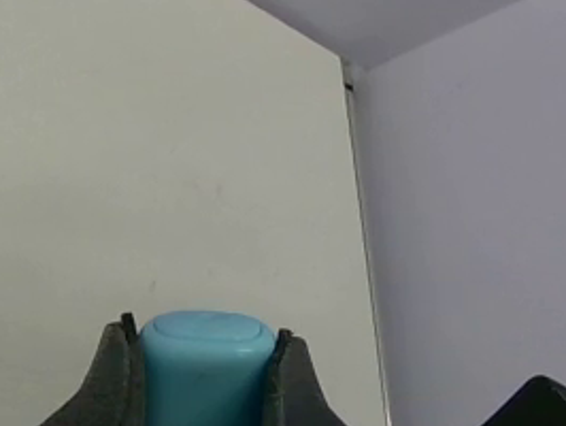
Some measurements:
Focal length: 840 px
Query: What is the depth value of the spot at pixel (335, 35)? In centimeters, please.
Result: 87.5 cm
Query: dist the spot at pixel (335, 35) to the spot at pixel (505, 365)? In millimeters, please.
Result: 373 mm
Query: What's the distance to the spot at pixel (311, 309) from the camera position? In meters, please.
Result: 0.730 m
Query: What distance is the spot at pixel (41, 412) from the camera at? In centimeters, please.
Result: 48.6 cm
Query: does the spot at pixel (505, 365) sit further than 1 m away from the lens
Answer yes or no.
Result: no
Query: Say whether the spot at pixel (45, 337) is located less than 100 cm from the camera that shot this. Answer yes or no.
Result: yes
